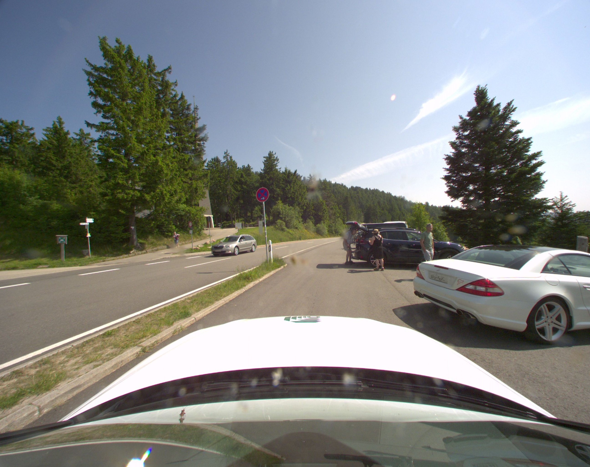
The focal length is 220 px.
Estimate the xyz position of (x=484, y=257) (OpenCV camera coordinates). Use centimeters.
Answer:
(354, 47, 422)

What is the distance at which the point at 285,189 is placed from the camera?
63.0 metres

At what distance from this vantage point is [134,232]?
20.7m

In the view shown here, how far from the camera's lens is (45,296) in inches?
221

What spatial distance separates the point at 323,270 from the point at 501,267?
5708 mm

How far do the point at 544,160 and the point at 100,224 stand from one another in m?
35.6

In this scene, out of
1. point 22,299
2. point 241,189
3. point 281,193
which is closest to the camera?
point 22,299

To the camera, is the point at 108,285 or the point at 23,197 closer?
the point at 108,285

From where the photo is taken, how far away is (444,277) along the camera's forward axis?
3.67 m

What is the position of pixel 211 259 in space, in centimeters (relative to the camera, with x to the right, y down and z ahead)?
(-545, 164, 1366)

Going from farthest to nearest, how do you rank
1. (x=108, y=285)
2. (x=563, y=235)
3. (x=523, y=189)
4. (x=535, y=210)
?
(x=563, y=235) → (x=535, y=210) → (x=523, y=189) → (x=108, y=285)

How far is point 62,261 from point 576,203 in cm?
4270

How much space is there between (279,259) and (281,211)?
41.4m

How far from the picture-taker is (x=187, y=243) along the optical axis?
27.1 meters

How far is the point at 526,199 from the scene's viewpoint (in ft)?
43.2

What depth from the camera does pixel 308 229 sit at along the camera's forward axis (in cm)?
6716

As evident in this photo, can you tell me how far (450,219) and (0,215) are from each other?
119ft

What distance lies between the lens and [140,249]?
20777 mm

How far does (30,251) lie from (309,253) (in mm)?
21680

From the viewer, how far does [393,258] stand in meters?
9.03

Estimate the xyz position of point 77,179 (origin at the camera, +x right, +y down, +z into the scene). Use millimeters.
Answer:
(-46995, -11061, 46798)

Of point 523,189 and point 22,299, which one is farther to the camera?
point 523,189

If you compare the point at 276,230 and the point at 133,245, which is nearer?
the point at 133,245
